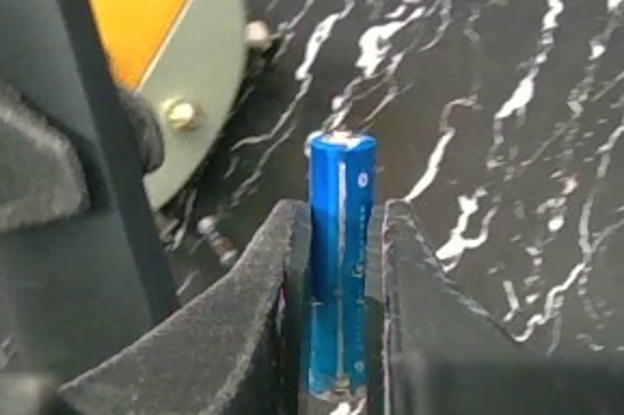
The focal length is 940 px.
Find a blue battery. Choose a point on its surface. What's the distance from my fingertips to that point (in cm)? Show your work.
Where the fingertips would meet: pixel (343, 222), depth ≈ 14.9 cm
Blue battery: pixel (342, 154), depth ≈ 14.1 cm
Ahead = object depth − fingertip depth = 14.1 − 14.9 = -0.8 cm
Right of the fingertips ≈ 0.0 cm
Down from the fingertips ≈ -1.1 cm
Total distance = √(ahead² + right² + down²) = √((-0.8)² + 0.0² + (-1.1)²) = 1.4 cm
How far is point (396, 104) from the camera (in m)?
0.602
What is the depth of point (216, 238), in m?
0.637
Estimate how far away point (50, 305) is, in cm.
17.9
